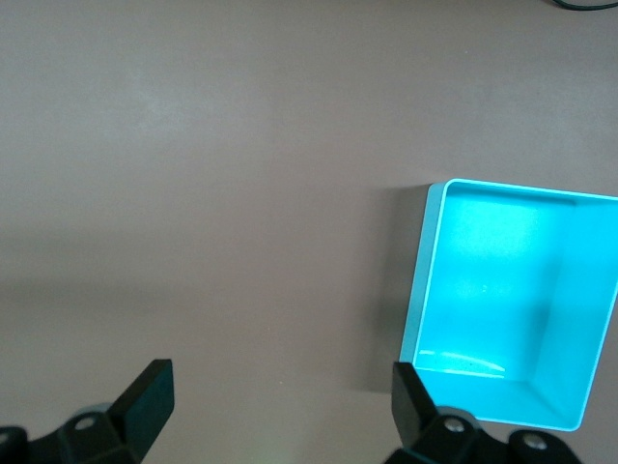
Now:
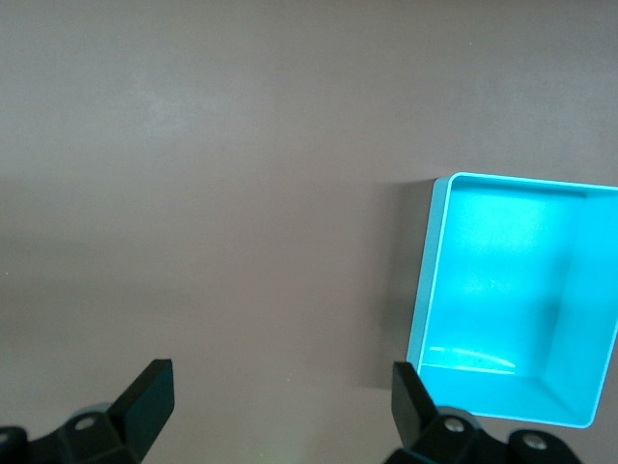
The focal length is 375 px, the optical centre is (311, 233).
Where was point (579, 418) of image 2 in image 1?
[567, 421]
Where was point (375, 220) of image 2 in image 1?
[370, 224]
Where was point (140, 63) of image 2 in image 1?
[137, 62]
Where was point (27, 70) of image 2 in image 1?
[21, 66]
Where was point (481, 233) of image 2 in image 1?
[474, 238]
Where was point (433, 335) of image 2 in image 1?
[425, 339]
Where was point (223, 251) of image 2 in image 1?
[218, 253]
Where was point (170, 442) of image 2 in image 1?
[160, 445]
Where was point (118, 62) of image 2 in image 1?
[115, 61]
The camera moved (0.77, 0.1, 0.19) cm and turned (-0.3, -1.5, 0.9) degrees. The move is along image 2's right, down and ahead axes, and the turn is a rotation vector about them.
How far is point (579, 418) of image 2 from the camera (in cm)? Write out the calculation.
Same point in image 1: (567, 421)
Lens distortion: small
Without the rotation = (567, 421) rotated by (0.3, 1.5, -0.9) degrees = (584, 418)
Shift in x = 584 - 579 = 5 px, too small to triangulate
Depth by eye ≈ 51.3 cm
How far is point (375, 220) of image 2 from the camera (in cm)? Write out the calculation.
Same point in image 1: (370, 224)
Lens distortion: small
Without the rotation = (370, 224) rotated by (0.3, 1.5, -0.9) degrees = (380, 221)
Shift in x = 380 - 375 = 5 px, too small to triangulate
Depth by eye ≈ 56.0 cm
